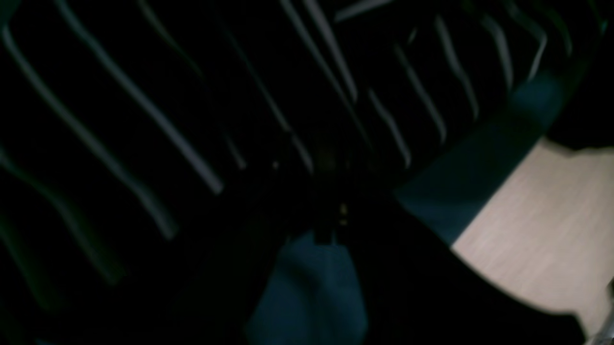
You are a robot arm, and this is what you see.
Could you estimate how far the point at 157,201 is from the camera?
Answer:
about 13.6 centimetres
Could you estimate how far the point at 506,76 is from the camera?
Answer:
about 15.9 centimetres
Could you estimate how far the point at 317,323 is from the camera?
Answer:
about 15.0 centimetres
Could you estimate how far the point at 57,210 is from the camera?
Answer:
about 13.3 centimetres
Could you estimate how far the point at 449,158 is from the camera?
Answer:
about 15.8 centimetres
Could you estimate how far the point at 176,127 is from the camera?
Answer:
about 13.5 centimetres
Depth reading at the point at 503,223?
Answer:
about 17.9 centimetres
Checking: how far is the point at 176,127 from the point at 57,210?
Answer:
about 7.5 centimetres
